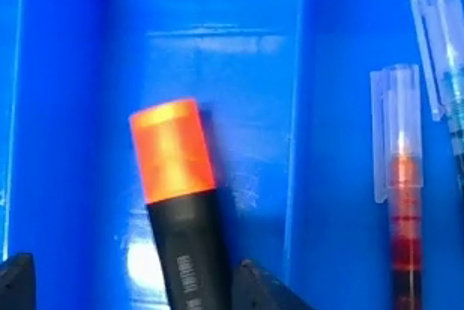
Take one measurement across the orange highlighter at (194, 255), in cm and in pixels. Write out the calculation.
Physical size ≈ 2.3 cm
Endpoints: (160, 262), (225, 249)
Size in the image = √((225 - 160)² + (262 - 249)²) = 66 px
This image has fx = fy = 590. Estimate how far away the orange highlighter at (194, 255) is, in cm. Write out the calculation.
Distance = focal length · physical size / size in the image = 590 · 2.3 / 66 = 20.6 cm
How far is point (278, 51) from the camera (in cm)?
20.8
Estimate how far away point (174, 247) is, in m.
0.20
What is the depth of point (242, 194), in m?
0.21
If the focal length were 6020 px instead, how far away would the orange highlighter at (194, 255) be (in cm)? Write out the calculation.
Distance = focal length · physical size / size in the image = 6020 · 2.3 / 66 = 209.8 cm
